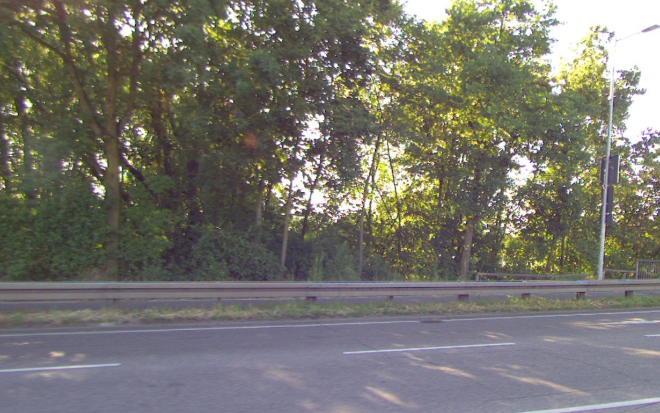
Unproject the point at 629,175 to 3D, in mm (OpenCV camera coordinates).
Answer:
(13607, -1389, 22732)

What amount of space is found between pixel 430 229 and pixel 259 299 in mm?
7711

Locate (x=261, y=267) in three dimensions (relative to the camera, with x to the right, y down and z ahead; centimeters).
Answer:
(-188, 165, 1510)

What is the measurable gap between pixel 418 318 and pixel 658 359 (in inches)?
217

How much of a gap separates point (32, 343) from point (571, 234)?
18.0 metres

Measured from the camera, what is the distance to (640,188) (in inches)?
841

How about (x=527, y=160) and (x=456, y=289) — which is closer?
(x=456, y=289)

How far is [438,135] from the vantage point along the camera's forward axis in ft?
58.4

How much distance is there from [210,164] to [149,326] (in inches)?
212

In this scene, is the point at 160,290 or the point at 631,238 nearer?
the point at 160,290

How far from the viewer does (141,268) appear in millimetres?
14173

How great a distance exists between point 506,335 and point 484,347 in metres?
1.62

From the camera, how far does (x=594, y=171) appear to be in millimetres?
19934

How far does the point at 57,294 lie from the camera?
415 inches

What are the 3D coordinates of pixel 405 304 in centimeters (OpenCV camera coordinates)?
(179, 221, 1225)

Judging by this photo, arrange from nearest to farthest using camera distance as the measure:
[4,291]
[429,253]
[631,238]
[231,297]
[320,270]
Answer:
[4,291] → [231,297] → [320,270] → [429,253] → [631,238]

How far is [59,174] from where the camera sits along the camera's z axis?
16605 millimetres

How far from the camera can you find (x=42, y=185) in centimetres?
1344

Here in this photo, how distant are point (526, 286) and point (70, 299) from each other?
433 inches

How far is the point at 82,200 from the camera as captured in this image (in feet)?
44.8

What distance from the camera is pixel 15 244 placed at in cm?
1373

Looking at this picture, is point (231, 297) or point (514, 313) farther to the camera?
point (231, 297)

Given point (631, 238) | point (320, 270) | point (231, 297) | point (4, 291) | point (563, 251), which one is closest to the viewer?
point (4, 291)
